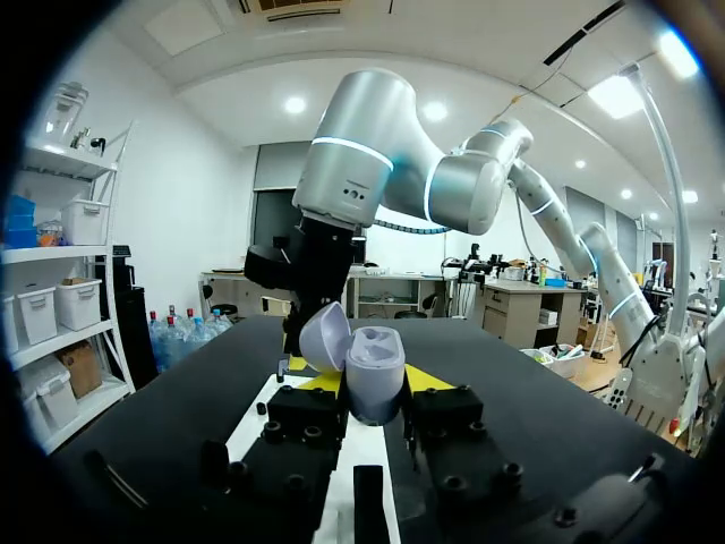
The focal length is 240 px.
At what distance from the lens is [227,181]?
8.040ft

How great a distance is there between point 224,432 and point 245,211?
3.157m

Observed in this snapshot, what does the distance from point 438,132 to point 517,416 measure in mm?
2931

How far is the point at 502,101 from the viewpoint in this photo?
5.129ft

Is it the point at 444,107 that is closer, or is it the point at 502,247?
the point at 444,107

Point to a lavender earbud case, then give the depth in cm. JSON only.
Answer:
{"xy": [374, 381], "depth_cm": 9.0}

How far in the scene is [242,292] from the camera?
260.0cm

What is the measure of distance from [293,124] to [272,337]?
105.06 inches

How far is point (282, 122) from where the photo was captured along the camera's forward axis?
7.146 ft

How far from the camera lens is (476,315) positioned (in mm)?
2081

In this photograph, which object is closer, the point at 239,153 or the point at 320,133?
the point at 320,133

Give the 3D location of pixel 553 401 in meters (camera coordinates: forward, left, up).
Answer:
(0.232, -0.256, -0.178)

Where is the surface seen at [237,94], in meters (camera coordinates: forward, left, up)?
(1.483, 1.294, 1.730)

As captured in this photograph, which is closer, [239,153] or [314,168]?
[314,168]

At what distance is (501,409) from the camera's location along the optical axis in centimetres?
24.5

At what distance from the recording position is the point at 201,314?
2.070m

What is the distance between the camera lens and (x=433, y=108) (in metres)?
1.925

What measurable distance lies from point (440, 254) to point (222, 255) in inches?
105.73
